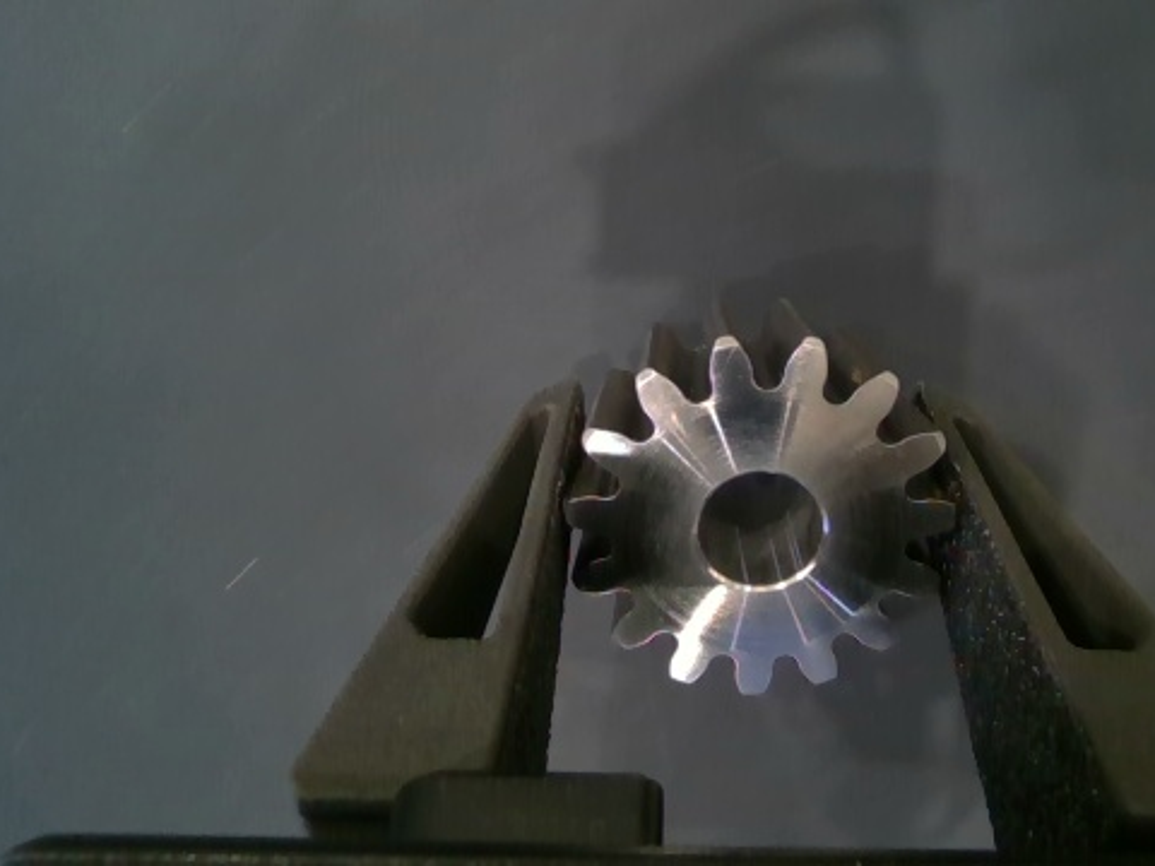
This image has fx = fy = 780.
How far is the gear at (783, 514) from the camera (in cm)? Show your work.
Real size ~ 4.9 cm
Endpoints: (569, 514), (951, 514)
Size in the image = 951 - 569 = 382 px
Depth = focal length * real size / size in the image = 780 * 4.9 / 382 = 10.0 cm
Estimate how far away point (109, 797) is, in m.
0.191
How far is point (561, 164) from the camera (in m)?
0.142
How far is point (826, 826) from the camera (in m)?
0.182
